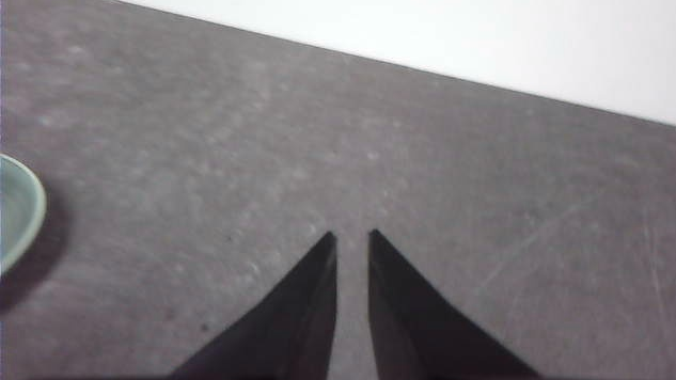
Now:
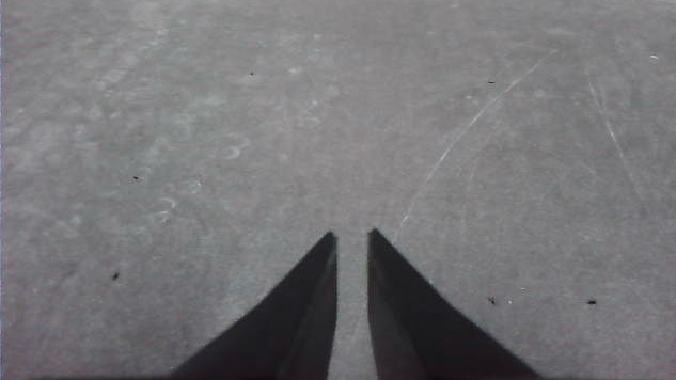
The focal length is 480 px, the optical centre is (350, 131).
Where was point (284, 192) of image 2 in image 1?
[347, 280]
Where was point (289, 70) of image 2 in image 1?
[368, 155]
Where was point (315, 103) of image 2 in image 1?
[386, 193]
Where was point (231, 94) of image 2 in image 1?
[315, 170]
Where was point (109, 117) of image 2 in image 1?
[215, 174]
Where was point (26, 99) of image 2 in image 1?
[151, 143]
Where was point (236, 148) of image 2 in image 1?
[313, 226]
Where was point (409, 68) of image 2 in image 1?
[475, 174]
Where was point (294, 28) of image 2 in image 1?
[377, 111]
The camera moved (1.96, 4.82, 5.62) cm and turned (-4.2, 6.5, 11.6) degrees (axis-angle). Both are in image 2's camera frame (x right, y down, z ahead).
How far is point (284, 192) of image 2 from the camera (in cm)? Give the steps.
Match in image 1: (347, 280)
Lens distortion: small
Corrected for the turn = (347, 280) rotated by (4.2, -6.5, -11.6) degrees = (319, 246)
Parallax in y = 246 - 192 = 54 px
Pixels from centre = 246 - 131 = 115 px
Depth = (focal length * move down - pixels from centre * move ahead) / parallax = (480 * 4.82 - 115 * 5.62) / 54 = (2313.6 - 646.3) / 54 = 1667.3 / 54 = 30.9 cm
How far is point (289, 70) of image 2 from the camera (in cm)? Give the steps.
Match in image 1: (368, 155)
Lens distortion: small
Corrected for the turn = (368, 155) rotated by (4.2, -6.5, -11.6) degrees = (315, 121)
Parallax in y = 121 - 70 = 51 px
Pixels from centre = 121 - 131 = -10 px
Depth = (focal length * move down - pixels from centre * move ahead) / parallax = (480 * 4.82 - (-10) * 5.62) / 51 = (2313.6 - (-56.2)) / 51 = 2369.8 / 51 = 46.5 cm
